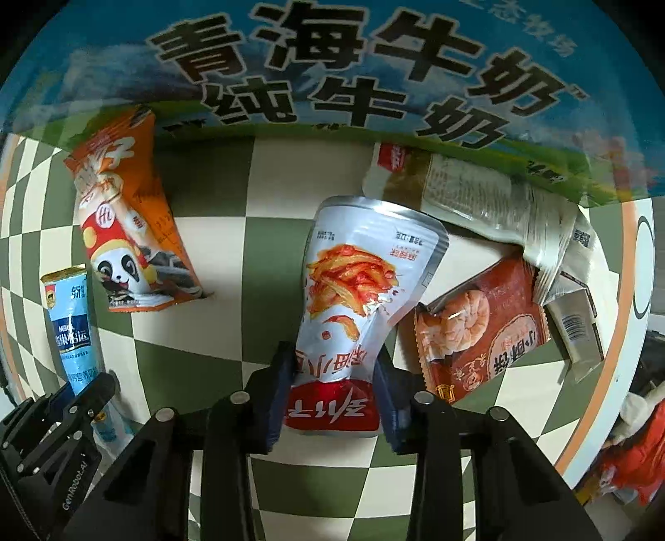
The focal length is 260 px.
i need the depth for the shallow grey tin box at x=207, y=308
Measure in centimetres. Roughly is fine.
No shallow grey tin box in view
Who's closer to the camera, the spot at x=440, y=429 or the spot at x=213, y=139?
The spot at x=440, y=429
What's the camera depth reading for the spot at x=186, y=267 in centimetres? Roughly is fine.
Approximately 11 centimeters
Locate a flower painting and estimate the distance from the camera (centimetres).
Not in view
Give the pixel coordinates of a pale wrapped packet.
x=478, y=196
